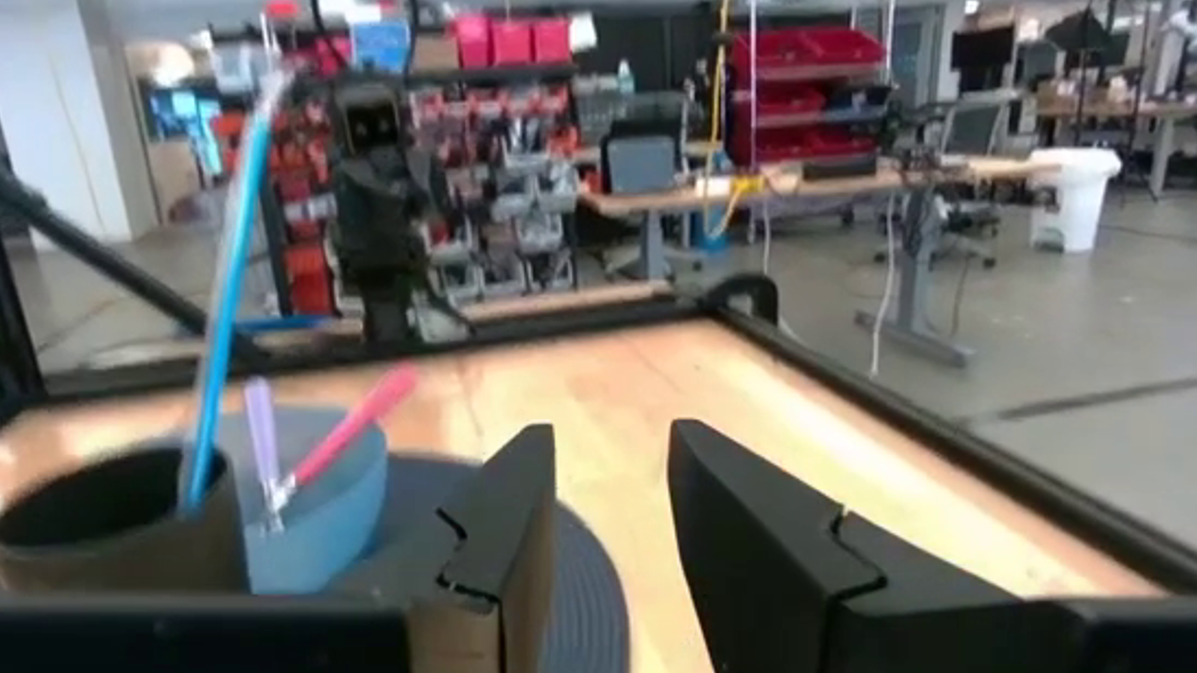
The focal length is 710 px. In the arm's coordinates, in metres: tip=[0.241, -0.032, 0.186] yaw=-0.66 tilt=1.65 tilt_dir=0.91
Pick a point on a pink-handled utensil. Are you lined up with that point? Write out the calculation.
Pink-handled utensil: pixel (352, 431)
Where the gripper would land, going straight down: below the picture
Gap right in the picture ≈ -0.137 m
Gap up in the picture ≈ 0.299 m
Picture right, in the arm's axes = (cos(yaw), sin(yaw)) = (cos(-0.66), sin(-0.66)) = (0.790, -0.613)
Picture up, in the arm's axes = (-sin(yaw), cos(yaw)) = (0.613, 0.790)
Move = gap right * picture right + gap up * picture up = -0.137 * (0.790, -0.613) + 0.299 * (0.613, 0.790) = (0.075, 0.320) m
New position = tip + move = (0.241, -0.032) + (0.075, 0.320) = (0.316, 0.288) m
Distance to move = sqrt(0.075^2 + 0.320^2) = 0.329 m
Lined up (within 0.02 m)? 0.329 >= 0.02, so no
